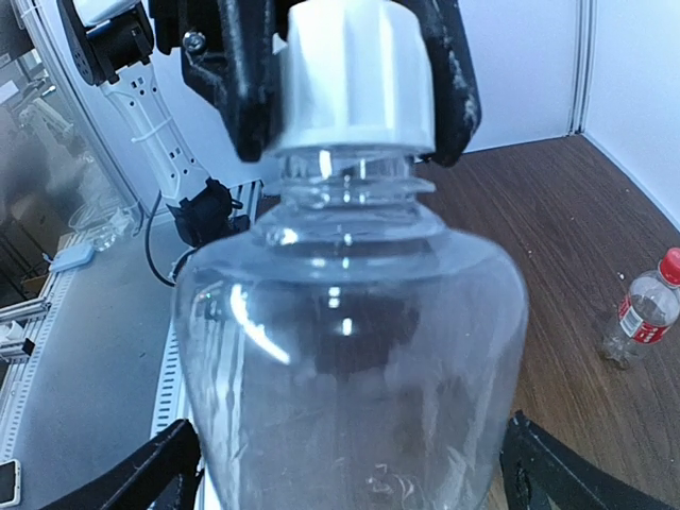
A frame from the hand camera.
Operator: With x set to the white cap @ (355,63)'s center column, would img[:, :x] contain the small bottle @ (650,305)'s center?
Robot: no
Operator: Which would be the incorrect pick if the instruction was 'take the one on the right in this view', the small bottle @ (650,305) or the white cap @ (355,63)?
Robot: the white cap
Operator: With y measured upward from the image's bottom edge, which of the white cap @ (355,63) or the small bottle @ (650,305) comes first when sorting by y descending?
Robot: the white cap
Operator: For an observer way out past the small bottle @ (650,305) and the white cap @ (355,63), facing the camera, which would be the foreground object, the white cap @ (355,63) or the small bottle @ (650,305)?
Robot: the small bottle
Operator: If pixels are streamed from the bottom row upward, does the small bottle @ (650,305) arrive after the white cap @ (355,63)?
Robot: no
